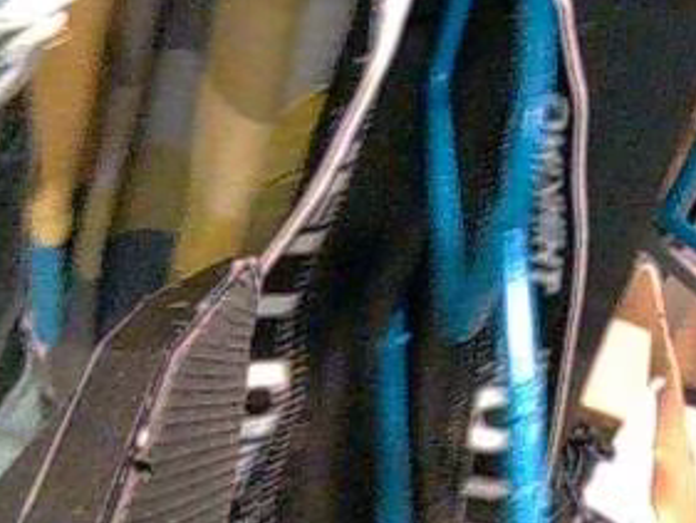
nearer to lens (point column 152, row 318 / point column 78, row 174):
point column 152, row 318
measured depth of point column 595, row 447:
36.9 inches
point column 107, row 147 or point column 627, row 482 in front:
point column 107, row 147
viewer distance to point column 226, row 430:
3.9 inches
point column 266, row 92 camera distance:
9.4 inches
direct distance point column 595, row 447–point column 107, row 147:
30.3 inches
